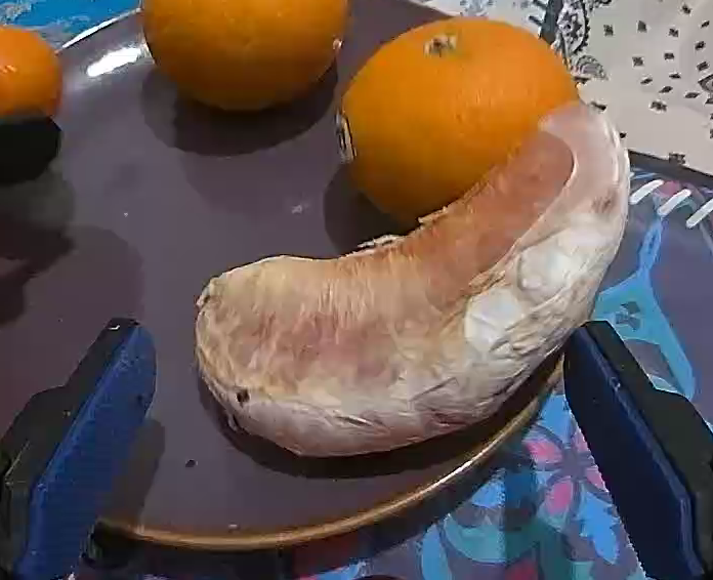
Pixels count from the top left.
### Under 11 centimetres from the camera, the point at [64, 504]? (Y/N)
Y

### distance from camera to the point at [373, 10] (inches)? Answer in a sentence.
The camera sees the point at [373, 10] at a depth of 8.3 inches.

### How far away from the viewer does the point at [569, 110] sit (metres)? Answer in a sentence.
The distance between the lens and the point at [569, 110] is 0.127 metres.

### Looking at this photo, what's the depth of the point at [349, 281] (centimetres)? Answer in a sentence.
The point at [349, 281] appears at a camera distance of 12.2 centimetres.

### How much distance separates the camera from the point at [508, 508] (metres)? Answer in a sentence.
From the lens, the point at [508, 508] is about 0.141 metres away.

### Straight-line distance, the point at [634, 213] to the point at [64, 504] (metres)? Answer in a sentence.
In the real scene, the point at [634, 213] and the point at [64, 504] are separated by 0.170 metres, point to point.

